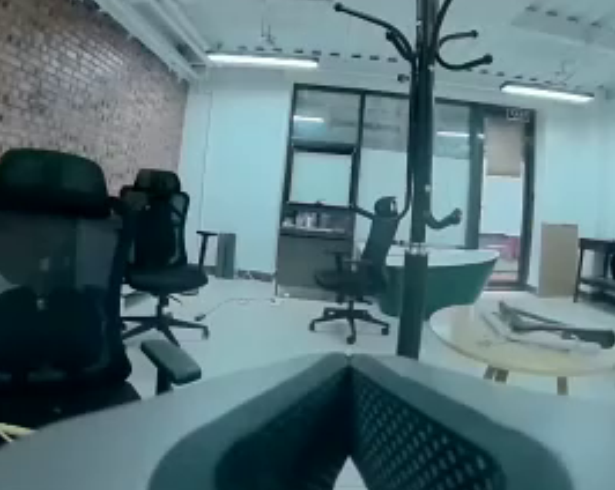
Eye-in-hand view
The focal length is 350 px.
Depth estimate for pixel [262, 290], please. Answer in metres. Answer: About 5.95m.
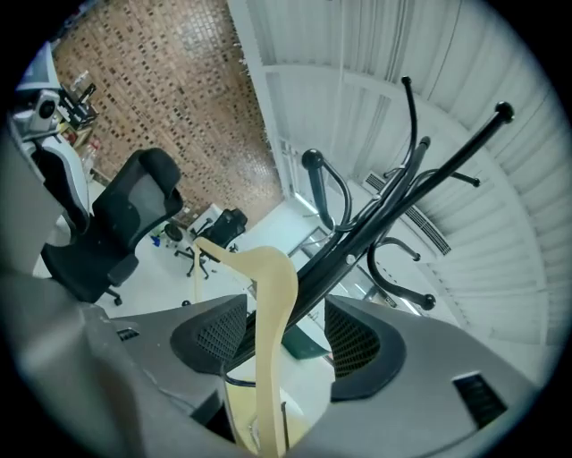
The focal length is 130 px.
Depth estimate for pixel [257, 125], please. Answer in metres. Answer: About 2.89m.
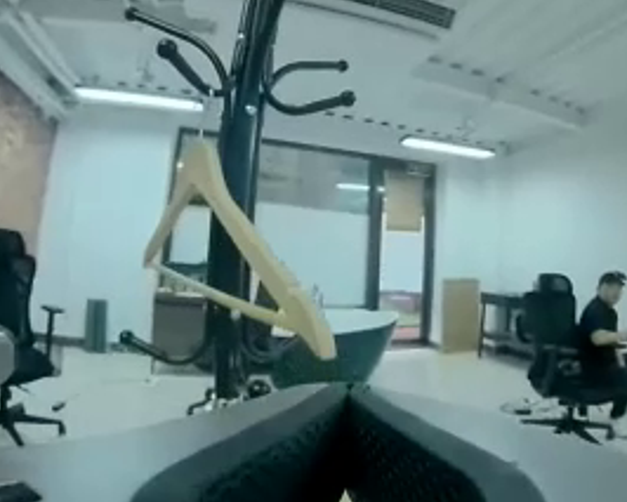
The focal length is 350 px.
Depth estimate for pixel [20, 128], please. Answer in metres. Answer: About 4.16m.
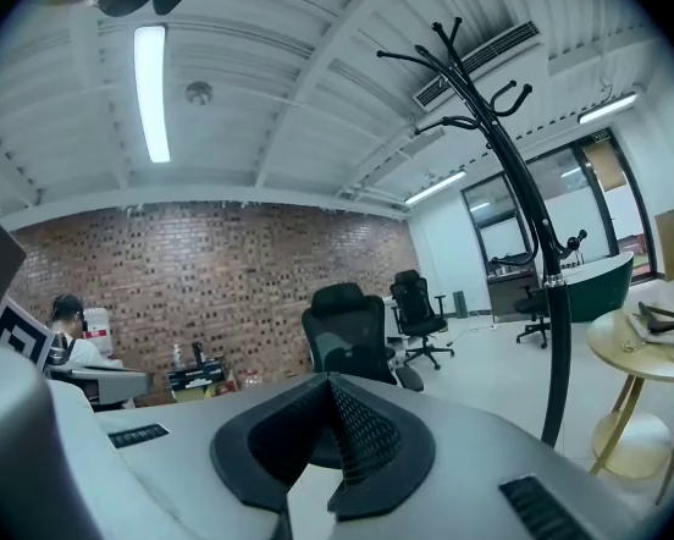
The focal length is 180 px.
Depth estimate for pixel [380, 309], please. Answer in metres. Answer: About 1.43m.
